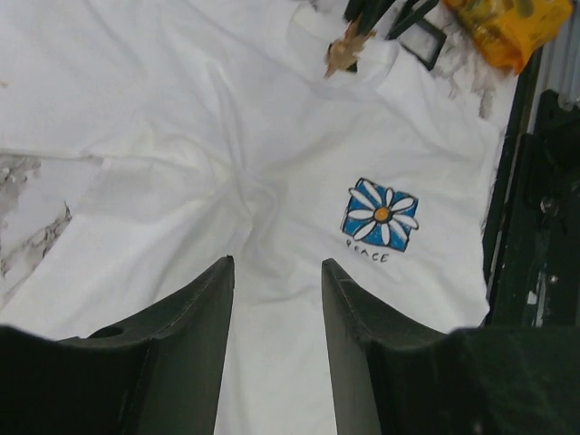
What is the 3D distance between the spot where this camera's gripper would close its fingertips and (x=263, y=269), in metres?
0.190

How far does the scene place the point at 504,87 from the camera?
507 mm

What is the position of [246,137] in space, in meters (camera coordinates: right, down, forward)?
(-0.044, -0.082, 0.344)

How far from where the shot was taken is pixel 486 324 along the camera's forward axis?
41.0cm

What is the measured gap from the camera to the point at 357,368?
64 millimetres

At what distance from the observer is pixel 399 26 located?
1.431 ft

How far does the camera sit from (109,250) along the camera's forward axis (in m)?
0.302

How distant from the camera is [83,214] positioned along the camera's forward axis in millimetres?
303

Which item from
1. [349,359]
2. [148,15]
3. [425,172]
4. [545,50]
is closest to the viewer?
[349,359]

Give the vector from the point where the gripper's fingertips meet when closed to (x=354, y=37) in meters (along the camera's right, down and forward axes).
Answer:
(0.045, -0.132, 0.067)

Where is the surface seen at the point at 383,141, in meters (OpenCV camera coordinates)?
(0.104, -0.091, 0.402)

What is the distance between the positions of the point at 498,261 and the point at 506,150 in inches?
6.13

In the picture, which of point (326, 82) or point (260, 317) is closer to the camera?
point (260, 317)

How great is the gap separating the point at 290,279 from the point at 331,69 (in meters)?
0.192

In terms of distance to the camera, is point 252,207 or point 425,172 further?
point 425,172

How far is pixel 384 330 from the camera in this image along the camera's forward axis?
0.247ft

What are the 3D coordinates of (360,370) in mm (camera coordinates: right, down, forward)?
(12, 26, 61)

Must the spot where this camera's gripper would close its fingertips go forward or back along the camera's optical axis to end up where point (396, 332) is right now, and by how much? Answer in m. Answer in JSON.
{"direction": "back", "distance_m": 0.075}

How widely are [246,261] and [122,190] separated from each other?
12.3 cm

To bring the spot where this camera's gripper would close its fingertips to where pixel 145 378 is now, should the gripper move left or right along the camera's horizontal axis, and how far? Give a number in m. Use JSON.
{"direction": "left", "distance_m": 0.017}

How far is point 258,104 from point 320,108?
0.220 feet

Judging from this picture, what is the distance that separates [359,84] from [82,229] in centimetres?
33.0

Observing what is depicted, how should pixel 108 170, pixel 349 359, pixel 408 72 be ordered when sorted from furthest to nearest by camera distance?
pixel 408 72, pixel 108 170, pixel 349 359

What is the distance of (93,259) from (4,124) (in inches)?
5.50

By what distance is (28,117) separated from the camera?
1.005 feet

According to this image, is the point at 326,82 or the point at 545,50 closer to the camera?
the point at 326,82

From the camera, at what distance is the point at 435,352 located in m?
0.037
